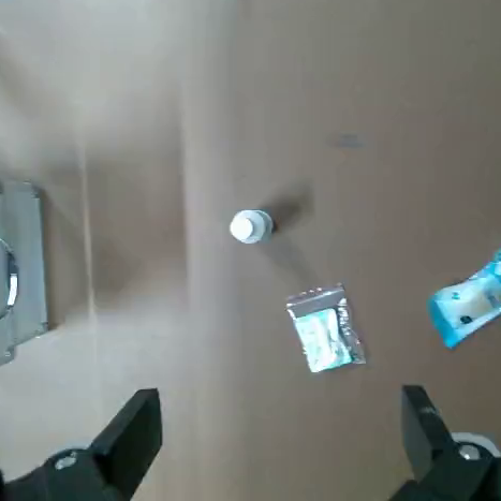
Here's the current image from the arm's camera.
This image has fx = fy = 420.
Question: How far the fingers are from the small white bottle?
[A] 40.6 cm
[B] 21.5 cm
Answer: [A] 40.6 cm

